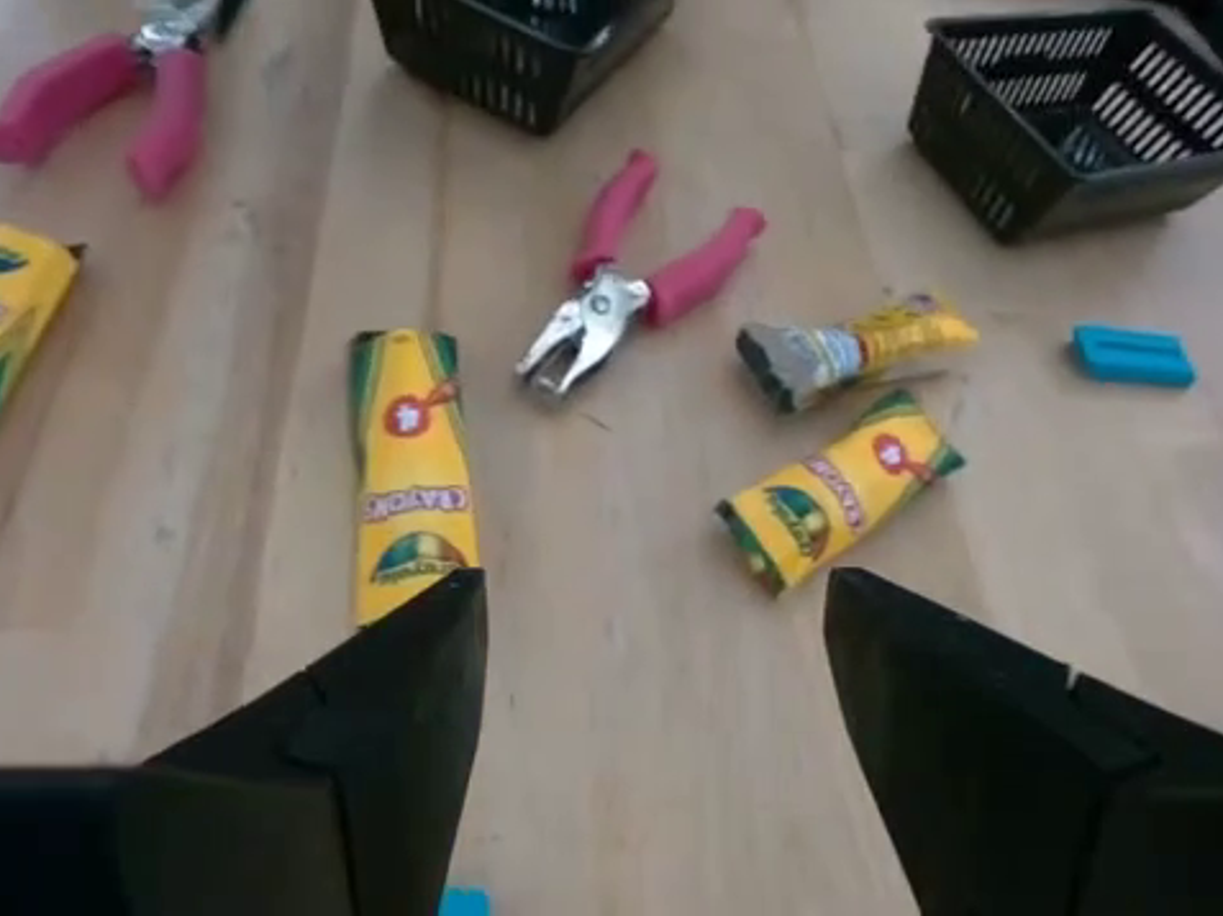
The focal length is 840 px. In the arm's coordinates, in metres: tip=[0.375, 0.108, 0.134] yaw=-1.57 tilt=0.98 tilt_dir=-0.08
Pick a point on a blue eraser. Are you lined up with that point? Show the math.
Blue eraser: pixel (1126, 355)
Where the gripper would land, going straight down: (550, 828)
Gap right in the picture ≈ 0.239 m
Gap up in the picture ≈ 0.192 m
Picture right, in the arm's axes = (cos(yaw), sin(yaw)) = (cos(-1.57), sin(-1.57)) = (0.001, -1.000)
Picture up, in the arm's axes = (-sin(yaw), cos(yaw)) = (1.000, 0.001)
Move = gap right × picture right + gap up × picture up = 0.239 × (0.001, -1.000) + 0.192 × (1.000, 0.001) = (0.192, -0.239) m
Goal = tip + move = (0.375, 0.108) + (0.192, -0.239) = (0.567, -0.131) m
Distance to move = √(0.192² + (-0.239)²) = 0.307 m
Lined up (within 0.02 m)? 0.307 ≥ 0.02, so no
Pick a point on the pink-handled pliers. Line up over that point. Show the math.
Pink-handled pliers: pixel (590, 322)
Where the gripper would land, going straight down: (550, 828)
Gap right in the picture ≈ 0.008 m
Gap up in the picture ≈ 0.165 m
Picture right, in the arm's axes = (cos(yaw), sin(yaw)) = (cos(-1.57), sin(-1.57)) = (0.001, -1.000)
Picture up, in the arm's axes = (-sin(yaw), cos(yaw)) = (1.000, 0.001)
Move = gap right × picture right + gap up × picture up = 0.008 × (0.001, -1.000) + 0.165 × (1.000, 0.001) = (0.165, -0.008) m
Goal = tip + move = (0.375, 0.108) + (0.165, -0.008) = (0.540, 0.100) m
Distance to move = √(0.165² + (-0.008)²) = 0.165 m
Already lined up (within 0.02 m)? 0.165 ≥ 0.02, so no
